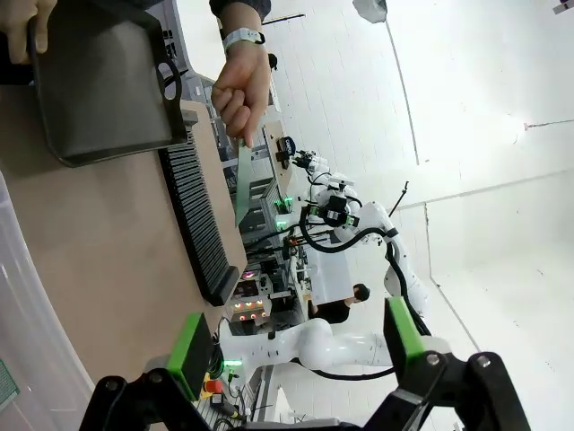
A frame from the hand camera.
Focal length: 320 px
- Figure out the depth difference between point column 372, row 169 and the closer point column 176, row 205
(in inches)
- Roughly 146.8 in
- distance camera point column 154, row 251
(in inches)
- Roughly 23.0 in
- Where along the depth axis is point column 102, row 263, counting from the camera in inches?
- Roughly 16.7 in
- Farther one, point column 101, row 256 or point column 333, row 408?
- Point column 333, row 408
